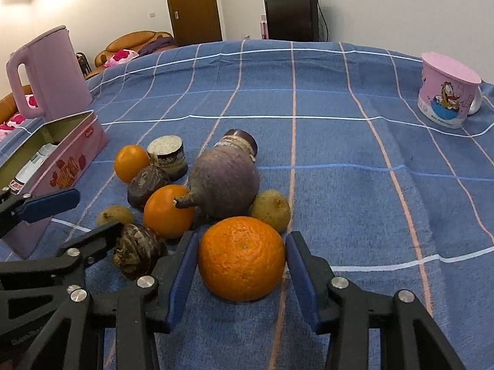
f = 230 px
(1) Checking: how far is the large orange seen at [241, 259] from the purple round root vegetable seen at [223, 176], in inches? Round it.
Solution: Straight line: 2in.
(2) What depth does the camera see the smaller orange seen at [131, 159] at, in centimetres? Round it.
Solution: That's 19cm.
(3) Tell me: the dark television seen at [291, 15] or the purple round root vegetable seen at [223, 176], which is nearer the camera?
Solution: The purple round root vegetable is closer to the camera.
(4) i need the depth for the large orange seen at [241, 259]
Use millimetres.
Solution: 102mm or so.
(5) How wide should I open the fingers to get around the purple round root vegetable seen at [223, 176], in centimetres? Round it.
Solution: About 4cm.
